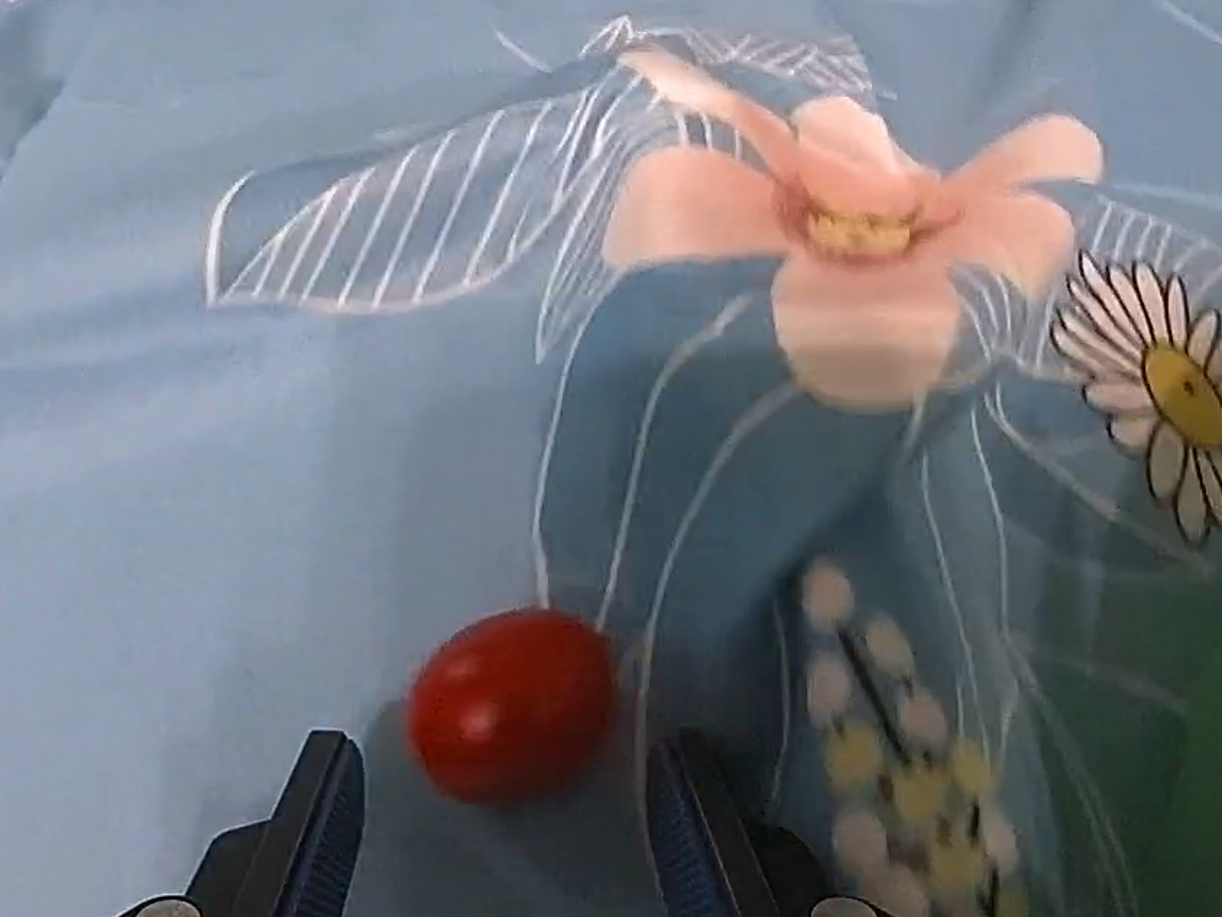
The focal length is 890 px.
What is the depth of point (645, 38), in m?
0.213
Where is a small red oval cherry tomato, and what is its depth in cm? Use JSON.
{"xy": [509, 709], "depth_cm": 11.5}
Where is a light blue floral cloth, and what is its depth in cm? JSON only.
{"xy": [169, 342], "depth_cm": 16.5}
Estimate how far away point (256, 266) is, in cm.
16.1
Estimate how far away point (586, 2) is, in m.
0.229
